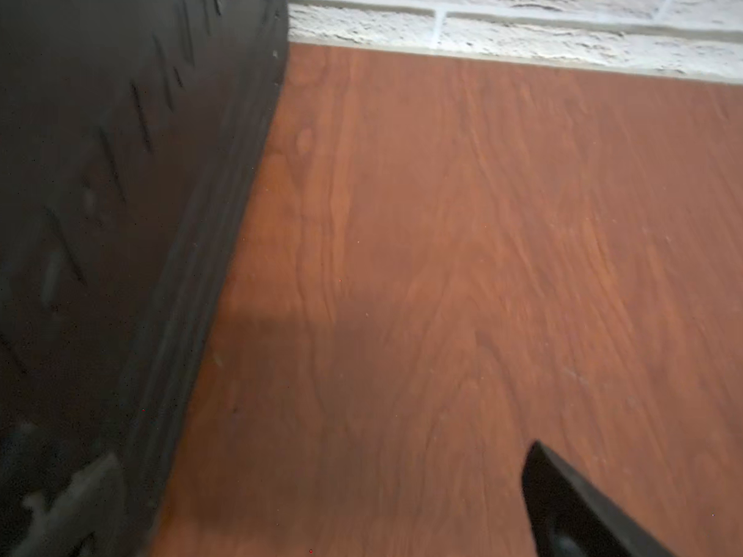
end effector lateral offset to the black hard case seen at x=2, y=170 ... 6 centimetres left
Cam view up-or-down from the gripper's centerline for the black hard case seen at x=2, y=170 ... up
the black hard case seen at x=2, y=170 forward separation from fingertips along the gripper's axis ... 1 centimetre
